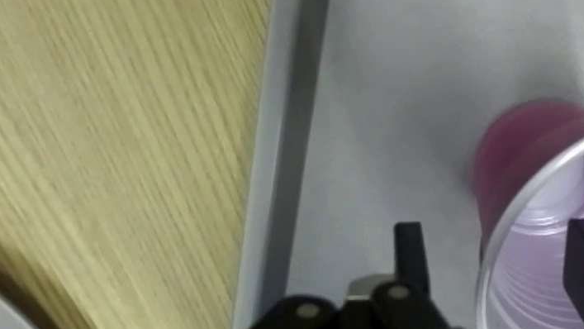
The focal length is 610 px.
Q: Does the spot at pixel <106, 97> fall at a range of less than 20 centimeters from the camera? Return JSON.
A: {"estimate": false}
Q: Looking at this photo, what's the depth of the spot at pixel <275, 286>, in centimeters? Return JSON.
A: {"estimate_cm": 27.2}
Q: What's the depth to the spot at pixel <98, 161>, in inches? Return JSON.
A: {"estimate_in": 10.9}
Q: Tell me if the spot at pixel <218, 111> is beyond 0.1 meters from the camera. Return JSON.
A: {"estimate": true}
